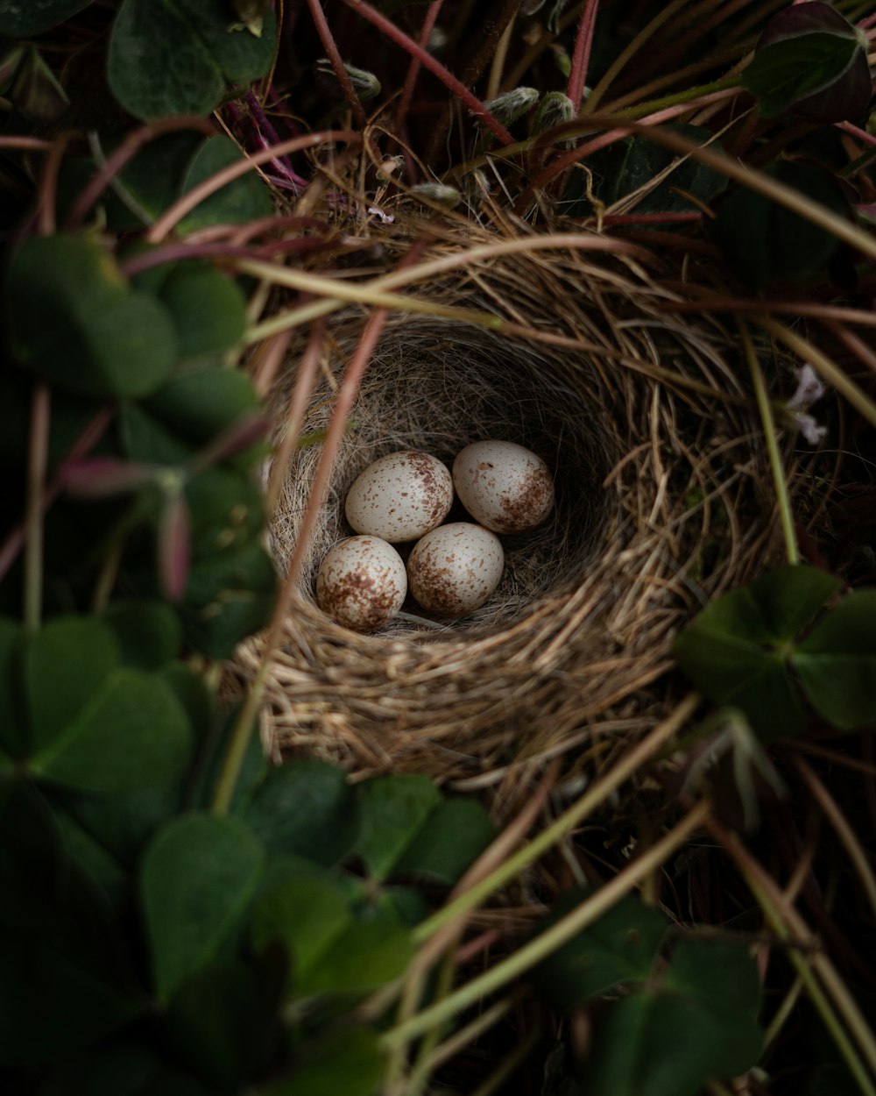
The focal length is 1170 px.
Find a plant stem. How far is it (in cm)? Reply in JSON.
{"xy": [296, 564], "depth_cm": 19.5}
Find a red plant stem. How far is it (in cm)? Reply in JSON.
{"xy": [35, 505], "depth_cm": 17.5}
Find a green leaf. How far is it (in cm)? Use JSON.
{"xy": [195, 893], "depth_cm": 17.7}
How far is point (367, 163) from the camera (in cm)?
25.2
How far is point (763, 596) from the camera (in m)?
0.217
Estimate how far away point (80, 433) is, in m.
0.183
